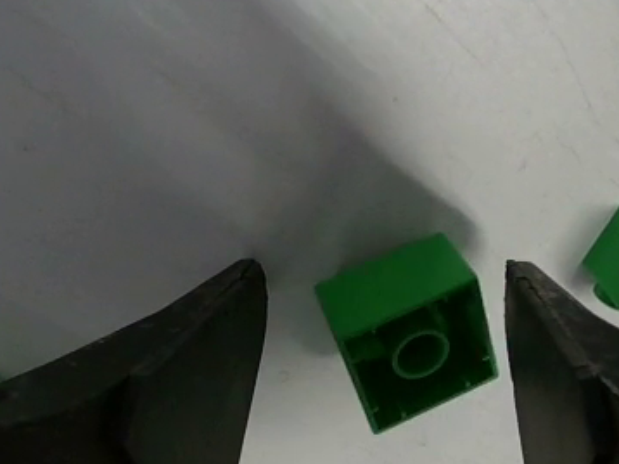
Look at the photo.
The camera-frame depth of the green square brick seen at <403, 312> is 13.8 centimetres.
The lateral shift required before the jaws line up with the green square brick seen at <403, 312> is 0.5 centimetres right.
